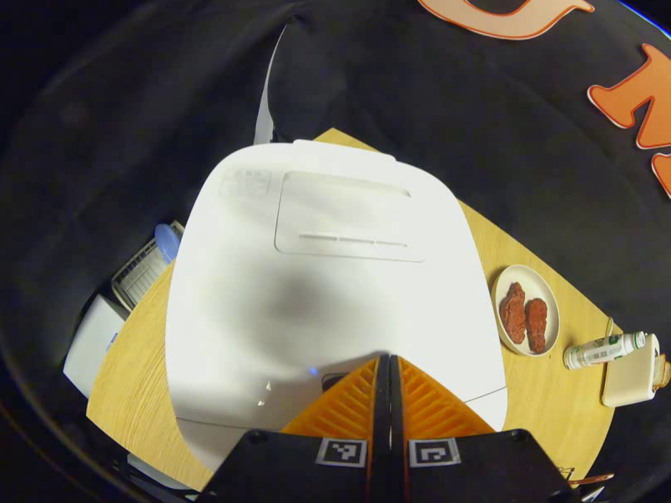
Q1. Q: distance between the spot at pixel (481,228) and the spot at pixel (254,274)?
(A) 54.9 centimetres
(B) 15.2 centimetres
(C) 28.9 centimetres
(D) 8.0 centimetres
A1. (A)

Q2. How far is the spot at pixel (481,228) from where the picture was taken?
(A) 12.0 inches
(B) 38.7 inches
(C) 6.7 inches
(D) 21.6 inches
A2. (D)

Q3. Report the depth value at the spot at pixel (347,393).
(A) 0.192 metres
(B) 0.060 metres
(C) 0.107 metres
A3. (C)

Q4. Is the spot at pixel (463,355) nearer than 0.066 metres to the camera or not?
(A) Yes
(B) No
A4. (B)

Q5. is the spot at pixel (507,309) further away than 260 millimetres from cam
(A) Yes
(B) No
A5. (A)

